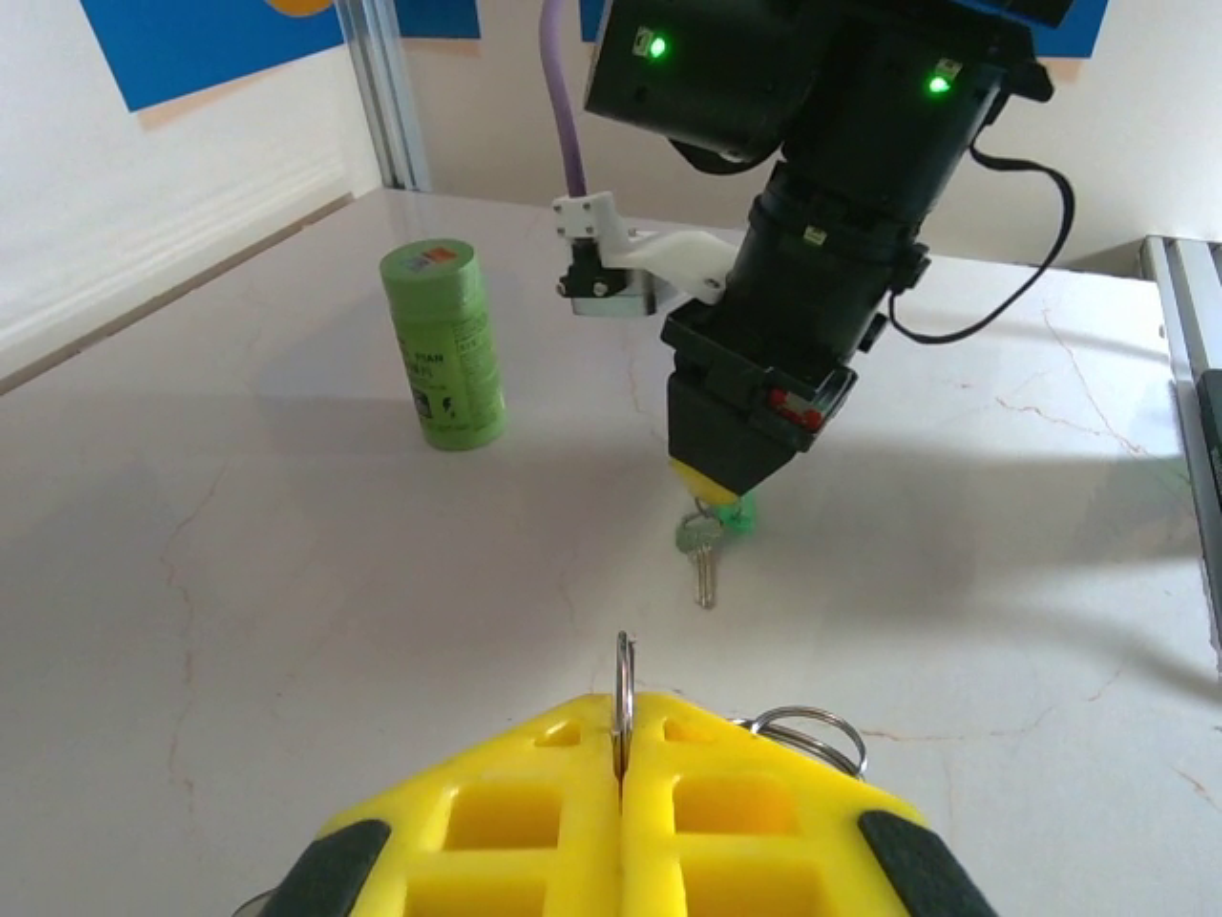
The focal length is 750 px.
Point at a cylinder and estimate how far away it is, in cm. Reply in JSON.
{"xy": [443, 344], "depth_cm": 38.3}
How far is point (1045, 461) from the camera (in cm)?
39.1
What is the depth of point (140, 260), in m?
0.613
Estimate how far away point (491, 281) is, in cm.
59.5
